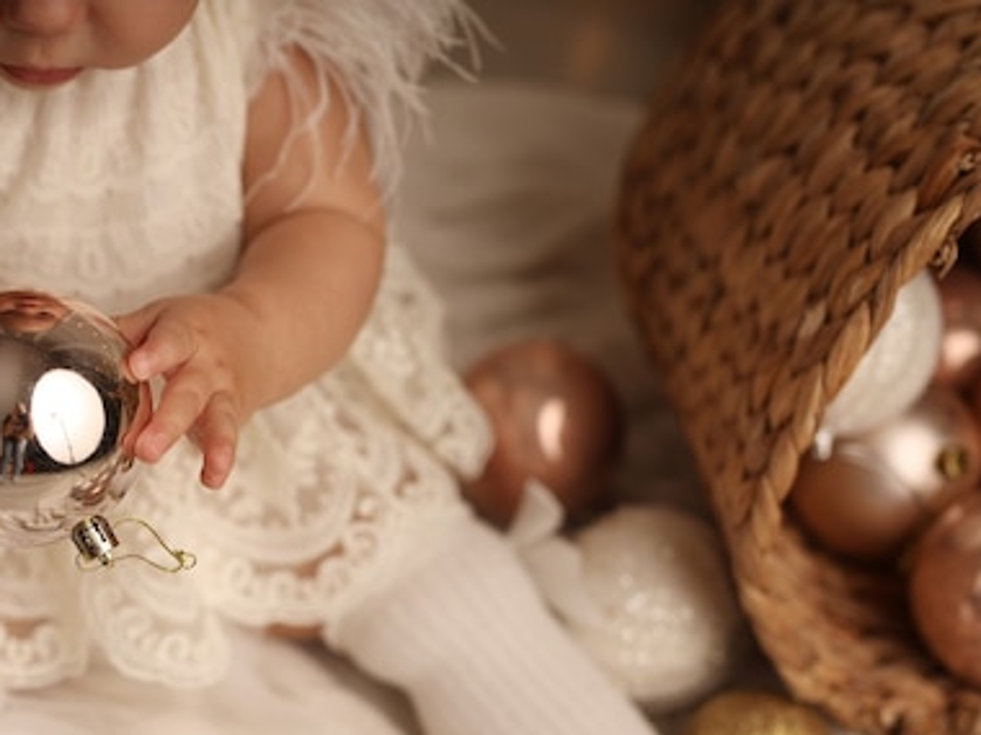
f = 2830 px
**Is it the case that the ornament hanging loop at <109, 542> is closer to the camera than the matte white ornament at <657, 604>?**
Yes

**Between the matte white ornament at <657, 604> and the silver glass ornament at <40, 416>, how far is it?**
Around 34.1 centimetres

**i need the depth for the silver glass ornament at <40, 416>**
Around 83.3 centimetres

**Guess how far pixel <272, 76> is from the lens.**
Around 102.1 centimetres

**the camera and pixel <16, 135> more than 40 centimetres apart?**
Yes

